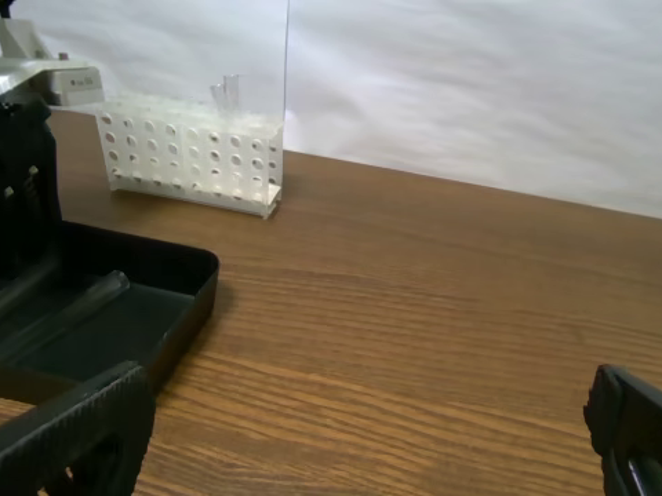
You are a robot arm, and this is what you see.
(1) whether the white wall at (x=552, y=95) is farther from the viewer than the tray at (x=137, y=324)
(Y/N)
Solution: Y
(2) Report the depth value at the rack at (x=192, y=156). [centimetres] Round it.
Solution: Its depth is about 48 cm.
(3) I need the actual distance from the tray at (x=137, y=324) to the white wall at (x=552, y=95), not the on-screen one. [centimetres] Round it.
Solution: It's about 52 cm.
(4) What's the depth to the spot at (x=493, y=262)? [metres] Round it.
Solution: About 0.46 m.
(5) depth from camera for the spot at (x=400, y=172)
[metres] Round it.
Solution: About 0.63 m from the camera.
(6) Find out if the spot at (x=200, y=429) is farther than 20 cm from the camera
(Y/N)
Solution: Y
